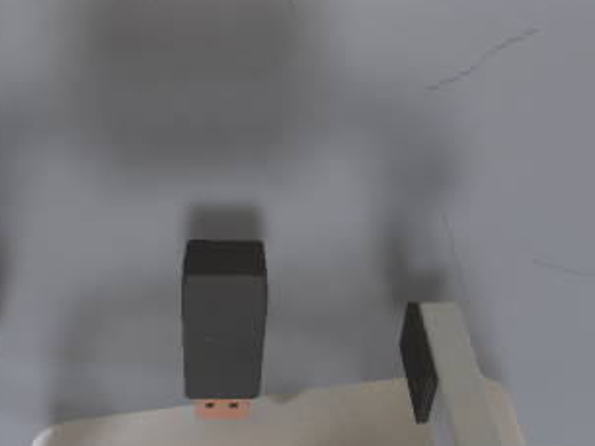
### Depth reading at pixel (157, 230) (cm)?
Approximately 13.3cm

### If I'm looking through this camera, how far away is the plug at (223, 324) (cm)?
Approximately 13.8cm

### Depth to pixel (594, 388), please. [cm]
Approximately 18.1cm

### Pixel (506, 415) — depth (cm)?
Approximately 16.9cm

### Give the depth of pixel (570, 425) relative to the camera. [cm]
Approximately 19.2cm

